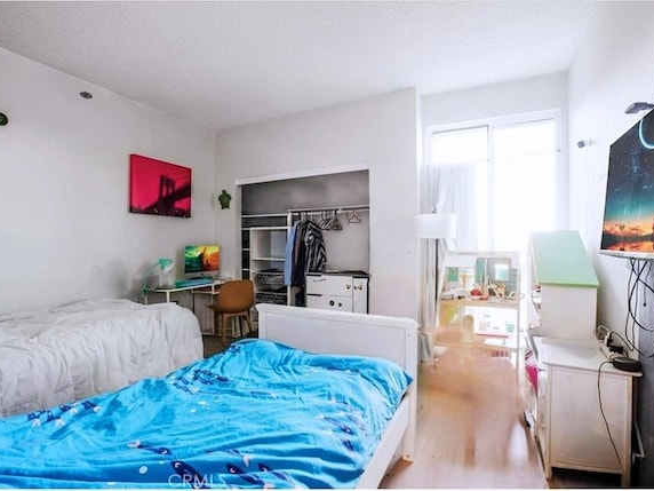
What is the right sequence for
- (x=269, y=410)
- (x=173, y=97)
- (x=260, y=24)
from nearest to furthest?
1. (x=269, y=410)
2. (x=260, y=24)
3. (x=173, y=97)

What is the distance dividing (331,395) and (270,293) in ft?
10.1

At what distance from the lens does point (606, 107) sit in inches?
81.1

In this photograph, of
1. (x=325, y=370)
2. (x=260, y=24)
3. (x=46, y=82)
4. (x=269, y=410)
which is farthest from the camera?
(x=46, y=82)

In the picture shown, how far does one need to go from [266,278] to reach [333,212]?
1294 millimetres

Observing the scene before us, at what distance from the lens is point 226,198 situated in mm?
4456

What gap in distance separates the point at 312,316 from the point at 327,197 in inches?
92.5

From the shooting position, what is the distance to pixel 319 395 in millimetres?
1389

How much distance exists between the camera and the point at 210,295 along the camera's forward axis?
434 centimetres

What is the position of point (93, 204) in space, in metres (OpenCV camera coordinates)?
(-2.33, -0.41, 3.16)

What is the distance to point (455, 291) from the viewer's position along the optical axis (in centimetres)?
309

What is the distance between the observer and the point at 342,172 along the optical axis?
381 centimetres

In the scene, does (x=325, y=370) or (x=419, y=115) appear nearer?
(x=325, y=370)

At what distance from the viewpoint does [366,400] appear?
1385mm

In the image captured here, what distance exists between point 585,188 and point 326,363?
2.34 metres

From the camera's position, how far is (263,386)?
1.51m

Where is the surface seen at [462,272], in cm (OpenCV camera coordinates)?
(135, 27, 322)

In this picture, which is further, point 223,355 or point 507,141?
point 507,141

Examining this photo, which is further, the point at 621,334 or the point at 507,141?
the point at 507,141

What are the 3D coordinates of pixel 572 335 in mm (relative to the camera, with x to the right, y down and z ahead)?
(1529, 564, 2029)

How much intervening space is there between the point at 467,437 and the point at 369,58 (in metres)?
2.97

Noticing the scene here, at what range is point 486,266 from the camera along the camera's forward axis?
308 cm

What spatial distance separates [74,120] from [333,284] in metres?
3.03
